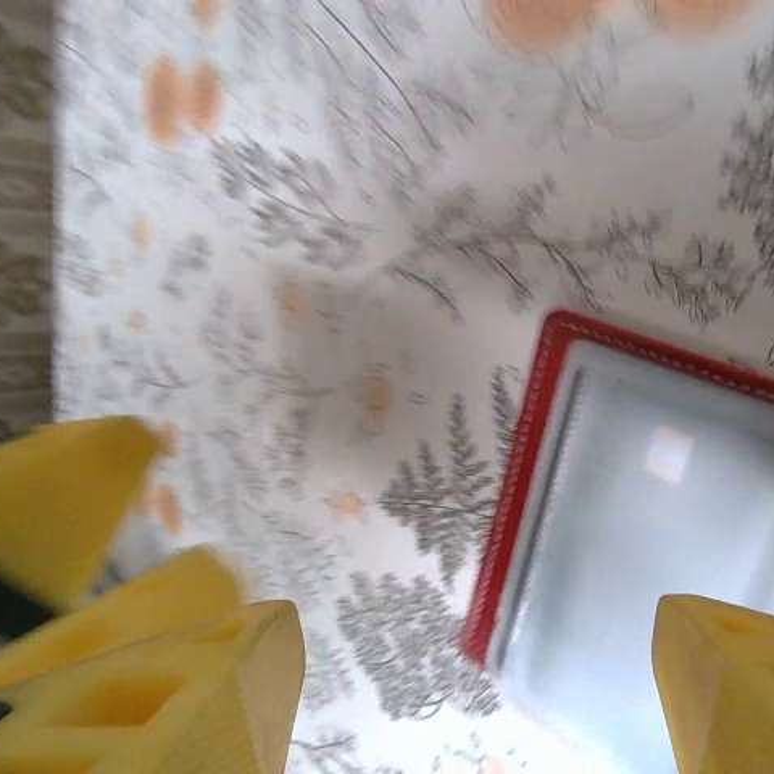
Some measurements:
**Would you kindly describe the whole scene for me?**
A clear, shiny, flat item with a stitched red border lies on a white surface printed with grey plants and orange spots. Yellow gripper fingers show at the lower left and lower right, and a brownish patterned area runs along the upper left edge.

**Is the arm lined up on the card holder at (x=710, y=484), give or take 3 cm? True or false?**
false

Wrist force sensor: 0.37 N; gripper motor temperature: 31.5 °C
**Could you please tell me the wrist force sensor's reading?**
The wrist force sensor reads 0.37 N.

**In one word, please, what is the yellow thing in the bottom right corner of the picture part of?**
Gripper

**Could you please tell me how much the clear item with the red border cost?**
I'm afraid the photo doesn't show what it cost, so I can't tell.

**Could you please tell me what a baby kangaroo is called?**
A joey

